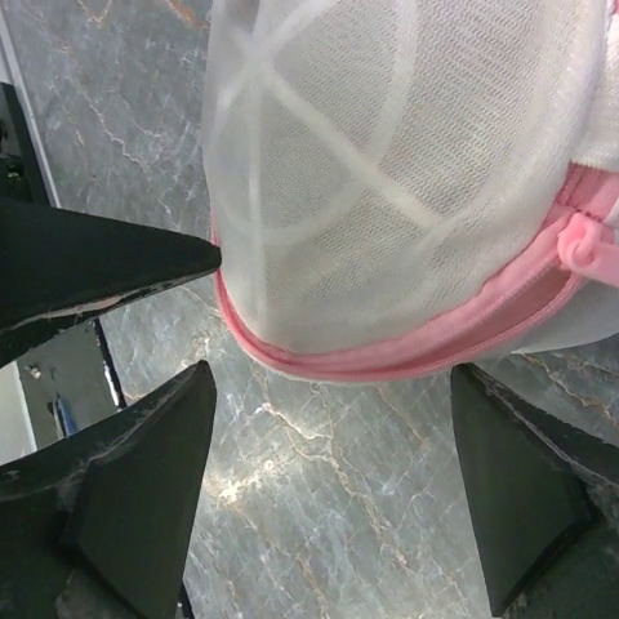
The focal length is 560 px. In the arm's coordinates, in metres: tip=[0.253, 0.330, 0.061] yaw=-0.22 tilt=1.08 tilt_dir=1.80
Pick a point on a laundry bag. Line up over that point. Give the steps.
Laundry bag: pixel (498, 167)
Spot straight below the gripper: (331, 373)
Offset right in the picture ≈ 0.053 m
Offset up in the picture ≈ 0.043 m
Picture right, in the arm's axes = (cos(yaw), sin(yaw)) = (cos(-0.22), sin(-0.22)) = (0.976, -0.218)
Picture up, in the arm's axes = (-sin(yaw), cos(yaw)) = (0.218, 0.976)
Move = offset right × picture right + offset up × picture up = 0.053 × (0.976, -0.218) + 0.043 × (0.218, 0.976) = (0.061, 0.030) m
New position = tip + move = (0.253, 0.330) + (0.061, 0.030) = (0.314, 0.360) m
Distance to move = √(0.061² + 0.030²) = 0.068 m
Lined up before the move (within 0.02 m)? 0.068 ≥ 0.02, so no
